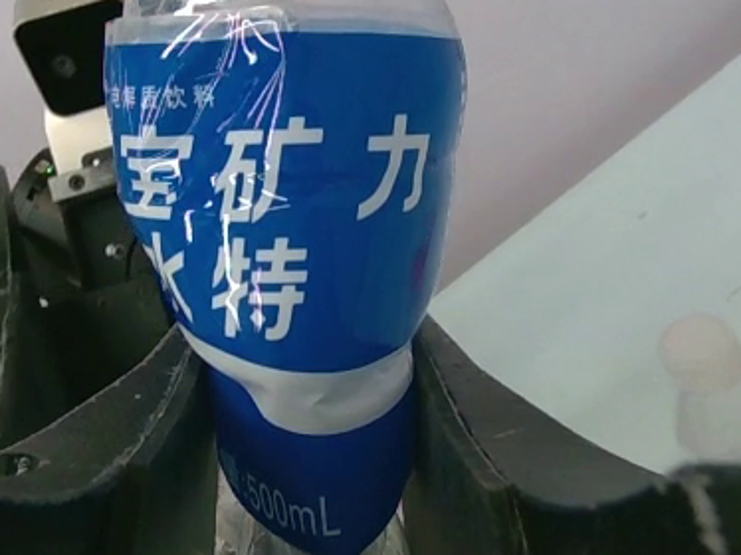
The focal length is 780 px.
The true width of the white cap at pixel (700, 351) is 30mm.
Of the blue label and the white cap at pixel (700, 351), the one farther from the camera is the white cap.
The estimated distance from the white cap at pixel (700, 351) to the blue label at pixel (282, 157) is 289mm.
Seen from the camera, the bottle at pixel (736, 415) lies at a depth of 332mm.
